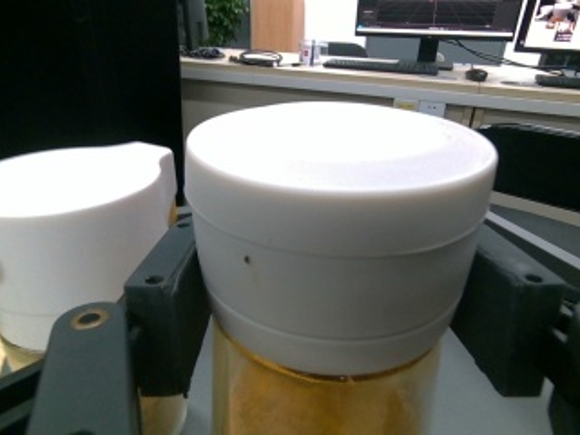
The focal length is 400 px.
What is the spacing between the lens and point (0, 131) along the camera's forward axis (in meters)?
1.253

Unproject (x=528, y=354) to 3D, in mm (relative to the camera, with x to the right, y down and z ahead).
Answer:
(45, 26, 74)

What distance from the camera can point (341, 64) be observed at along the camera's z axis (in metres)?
1.610

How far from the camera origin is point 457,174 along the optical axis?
6.1 cm

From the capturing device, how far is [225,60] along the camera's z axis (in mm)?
1648

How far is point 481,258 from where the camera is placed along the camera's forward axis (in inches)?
3.19

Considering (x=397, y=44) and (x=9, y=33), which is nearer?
(x=9, y=33)

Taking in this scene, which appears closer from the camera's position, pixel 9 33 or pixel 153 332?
pixel 153 332

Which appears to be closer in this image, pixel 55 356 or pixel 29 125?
pixel 55 356

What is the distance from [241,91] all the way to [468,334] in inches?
63.86

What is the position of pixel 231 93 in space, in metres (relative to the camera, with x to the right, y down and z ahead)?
(-0.242, -0.509, 1.620)

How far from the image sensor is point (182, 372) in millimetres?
75

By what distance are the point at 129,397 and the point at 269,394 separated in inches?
1.28

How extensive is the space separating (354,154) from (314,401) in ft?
0.153

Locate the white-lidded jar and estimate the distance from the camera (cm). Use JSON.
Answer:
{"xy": [338, 263], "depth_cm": 6.0}

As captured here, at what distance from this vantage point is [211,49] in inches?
71.73

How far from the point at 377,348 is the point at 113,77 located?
1.572 meters

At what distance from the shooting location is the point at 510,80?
1394 mm
